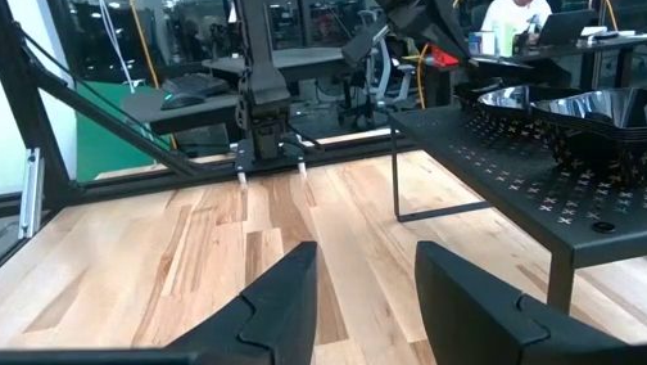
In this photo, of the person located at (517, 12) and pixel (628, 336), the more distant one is the person located at (517, 12).
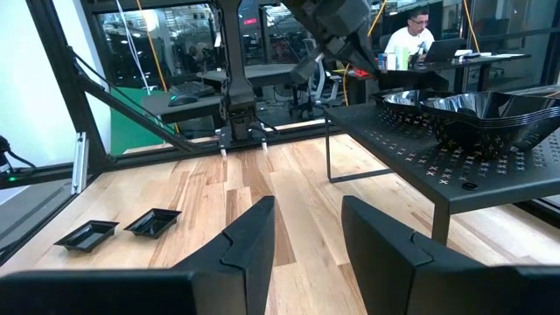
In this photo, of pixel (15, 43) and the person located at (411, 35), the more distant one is the person located at (411, 35).
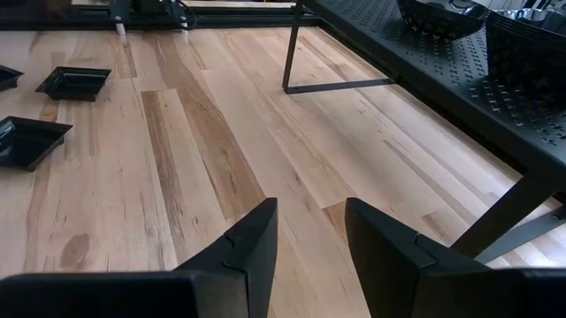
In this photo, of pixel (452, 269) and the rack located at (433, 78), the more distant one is the rack located at (433, 78).
